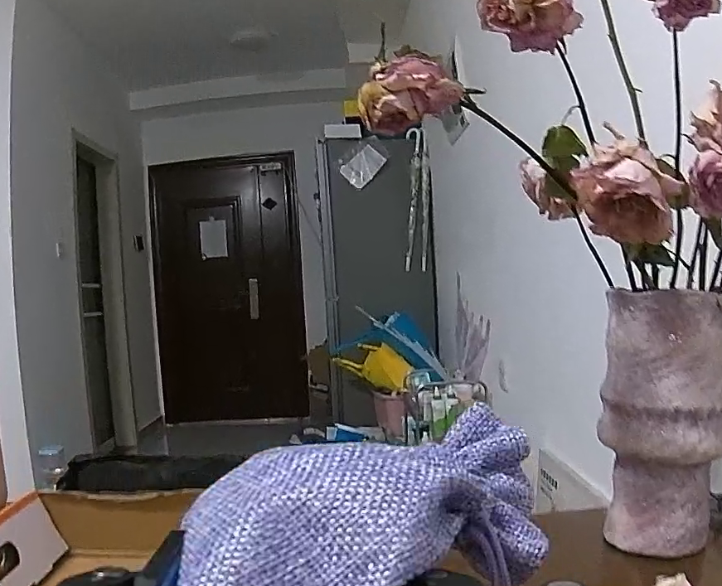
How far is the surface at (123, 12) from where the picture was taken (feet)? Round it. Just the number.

11

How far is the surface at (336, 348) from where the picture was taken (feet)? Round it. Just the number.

10

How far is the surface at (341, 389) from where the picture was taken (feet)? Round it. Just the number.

10

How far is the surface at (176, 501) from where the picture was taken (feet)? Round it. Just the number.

2

